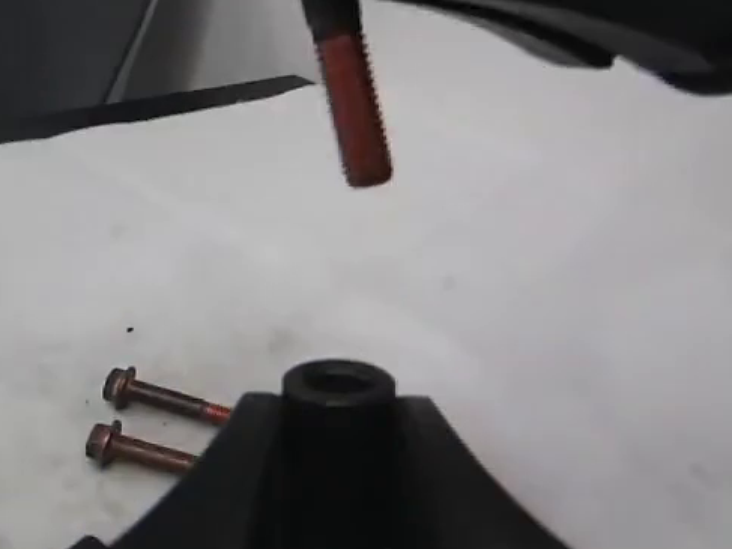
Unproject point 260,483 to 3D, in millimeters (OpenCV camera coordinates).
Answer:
(-13, 25, 90)

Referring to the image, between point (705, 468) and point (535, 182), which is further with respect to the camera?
point (535, 182)

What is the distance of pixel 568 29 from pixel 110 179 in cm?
47.8

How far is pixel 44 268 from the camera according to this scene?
429 millimetres

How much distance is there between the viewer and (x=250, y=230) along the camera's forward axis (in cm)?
51.6

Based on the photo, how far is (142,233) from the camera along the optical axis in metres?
0.484

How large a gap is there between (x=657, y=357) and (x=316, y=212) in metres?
0.254

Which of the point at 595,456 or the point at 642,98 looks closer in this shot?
the point at 595,456

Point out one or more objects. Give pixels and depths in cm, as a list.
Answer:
- bolt [352,109]: 12.7 cm
- black sleeve [334,510]: 10.8 cm

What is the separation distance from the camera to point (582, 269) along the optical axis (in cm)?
55.6

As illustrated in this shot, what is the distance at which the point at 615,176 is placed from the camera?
728 mm

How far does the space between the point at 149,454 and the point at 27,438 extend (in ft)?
0.182

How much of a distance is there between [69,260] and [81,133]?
0.214m

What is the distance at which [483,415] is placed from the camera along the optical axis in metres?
0.387

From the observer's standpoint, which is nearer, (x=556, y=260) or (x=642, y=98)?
(x=556, y=260)

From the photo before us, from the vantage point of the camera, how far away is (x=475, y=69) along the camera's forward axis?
0.775m

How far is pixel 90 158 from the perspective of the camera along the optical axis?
57.1cm

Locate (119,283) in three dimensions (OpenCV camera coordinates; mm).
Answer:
(-144, 5, 429)
